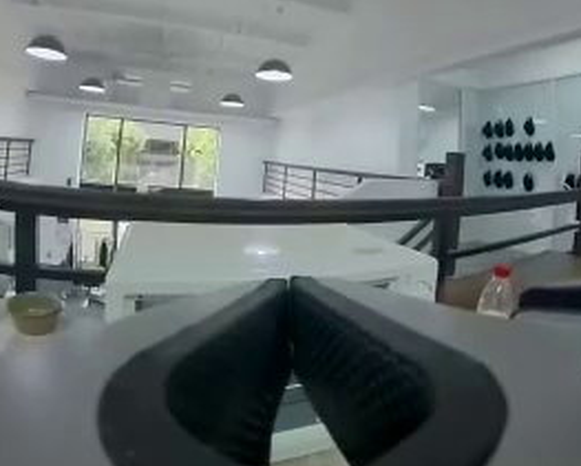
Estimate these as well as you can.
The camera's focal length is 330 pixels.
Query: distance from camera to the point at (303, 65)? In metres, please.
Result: 5.46
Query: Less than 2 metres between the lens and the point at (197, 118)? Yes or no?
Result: no
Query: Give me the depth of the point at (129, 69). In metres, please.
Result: 5.13
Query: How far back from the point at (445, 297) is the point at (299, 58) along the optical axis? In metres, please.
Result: 4.40
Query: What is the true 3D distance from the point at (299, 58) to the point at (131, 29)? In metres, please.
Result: 3.12
